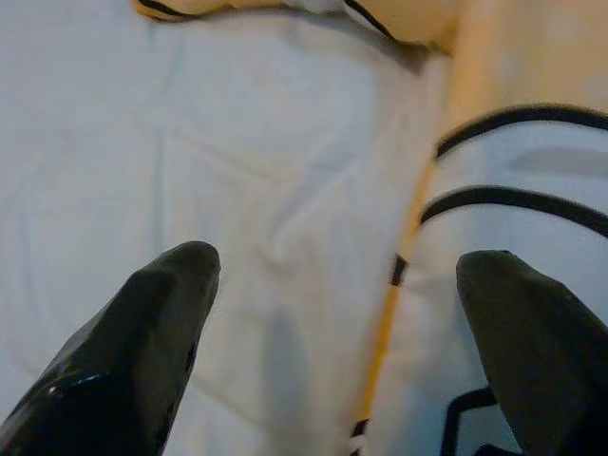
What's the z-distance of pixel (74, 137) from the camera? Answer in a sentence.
It's roughly 20.3 centimetres from the lens.
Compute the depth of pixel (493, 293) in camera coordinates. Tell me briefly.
8.6 centimetres from the camera.
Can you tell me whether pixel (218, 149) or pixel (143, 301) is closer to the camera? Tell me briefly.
Going with pixel (143, 301).
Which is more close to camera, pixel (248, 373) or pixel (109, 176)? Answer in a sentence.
Pretty sure it's pixel (248, 373).
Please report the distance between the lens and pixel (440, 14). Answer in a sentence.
That's 14.9 centimetres.
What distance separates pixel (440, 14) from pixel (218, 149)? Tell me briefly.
Around 11.1 centimetres, point to point.
